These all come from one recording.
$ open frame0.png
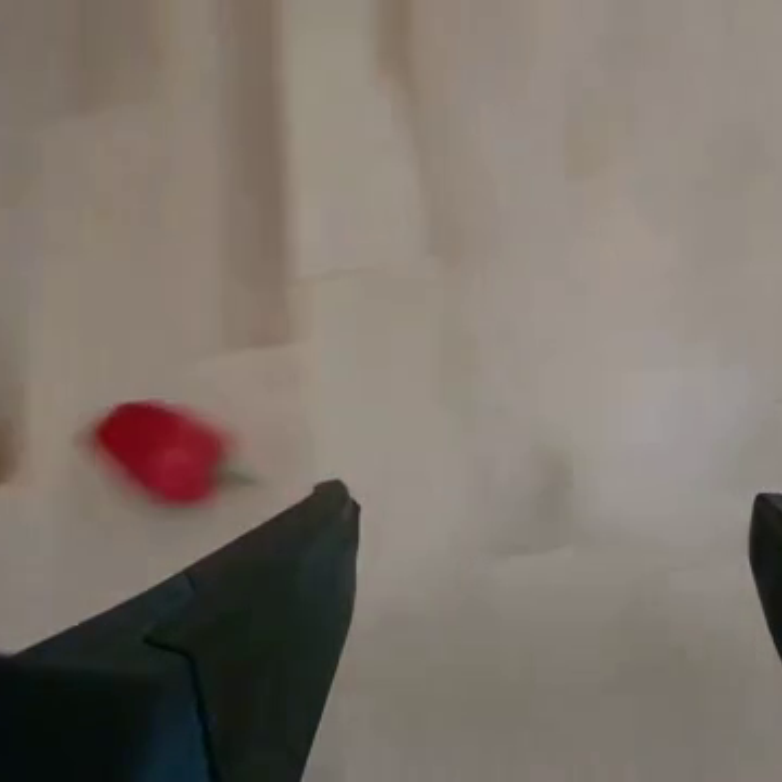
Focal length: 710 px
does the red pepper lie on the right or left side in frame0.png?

left

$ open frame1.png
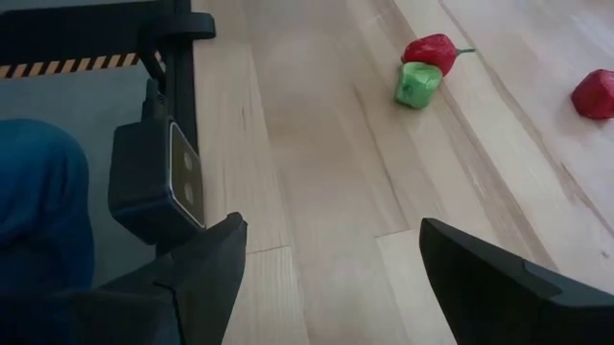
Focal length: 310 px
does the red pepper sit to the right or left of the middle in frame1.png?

right

